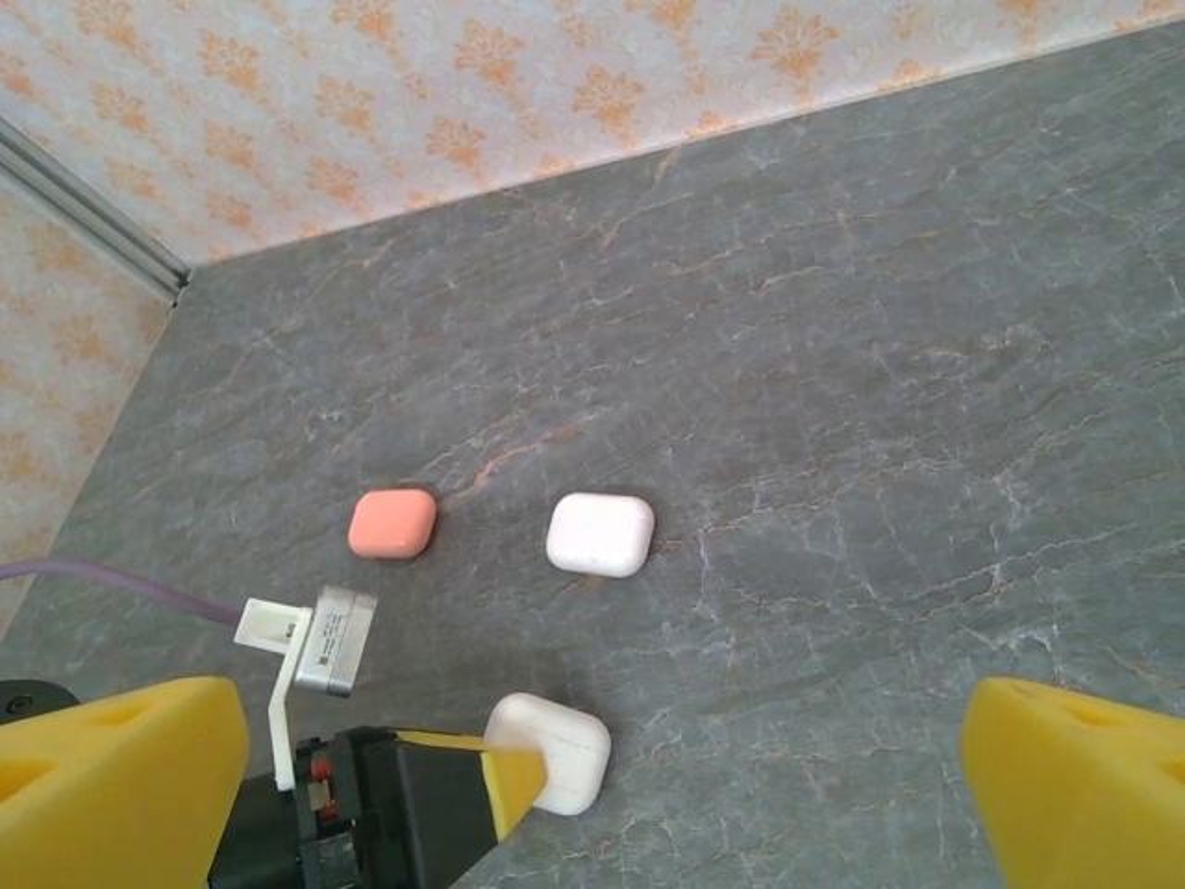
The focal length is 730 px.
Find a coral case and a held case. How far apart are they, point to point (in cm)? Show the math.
Coral case: pixel (393, 525), depth ≈ 45.4 cm
Held case: pixel (556, 745), depth ≈ 32.5 cm
Gap across the image ≈ 13.8 cm
Depth gap = 45.4 - 32.5 = 12.9 cm
Distance = √(gap across the image² + depth gap²) = √(13.8² + 12.9²) = 18.9 cm
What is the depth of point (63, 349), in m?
0.740
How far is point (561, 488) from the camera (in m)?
0.440
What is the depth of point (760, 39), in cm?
50.1
